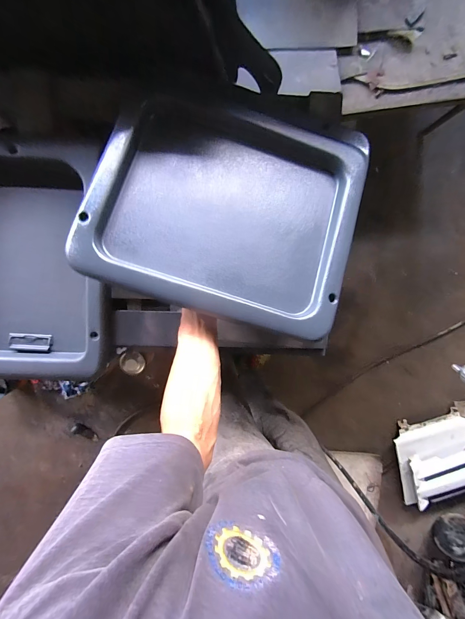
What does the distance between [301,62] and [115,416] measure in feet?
4.744

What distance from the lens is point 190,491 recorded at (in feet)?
0.931

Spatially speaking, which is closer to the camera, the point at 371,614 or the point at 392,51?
the point at 371,614

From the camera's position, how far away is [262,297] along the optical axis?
0.431 meters

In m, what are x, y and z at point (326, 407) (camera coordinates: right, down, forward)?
(0.420, 0.437, 1.201)

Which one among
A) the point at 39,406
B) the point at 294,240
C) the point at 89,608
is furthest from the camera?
the point at 39,406

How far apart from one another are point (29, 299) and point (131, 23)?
59.3 cm

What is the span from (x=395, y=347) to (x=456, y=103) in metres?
0.892

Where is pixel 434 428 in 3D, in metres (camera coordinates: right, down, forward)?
(0.895, 0.528, 1.192)

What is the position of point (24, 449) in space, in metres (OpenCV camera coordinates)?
(-0.945, 0.638, 1.225)

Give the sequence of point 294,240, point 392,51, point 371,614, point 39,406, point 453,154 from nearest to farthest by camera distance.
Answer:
point 371,614, point 294,240, point 392,51, point 453,154, point 39,406

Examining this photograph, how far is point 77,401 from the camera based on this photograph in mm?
1155

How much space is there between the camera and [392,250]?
3.549ft

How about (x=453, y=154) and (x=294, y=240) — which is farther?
(x=453, y=154)

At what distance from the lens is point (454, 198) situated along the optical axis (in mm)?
1051

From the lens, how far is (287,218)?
454mm

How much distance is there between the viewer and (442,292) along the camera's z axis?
1141mm

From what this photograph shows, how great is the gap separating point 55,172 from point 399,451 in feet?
5.116

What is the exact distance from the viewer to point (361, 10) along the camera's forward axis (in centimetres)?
76.4

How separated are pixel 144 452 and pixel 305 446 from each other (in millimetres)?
474

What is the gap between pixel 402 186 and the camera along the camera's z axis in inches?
38.88

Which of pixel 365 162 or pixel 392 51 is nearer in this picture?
pixel 365 162

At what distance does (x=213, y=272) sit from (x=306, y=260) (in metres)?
0.157
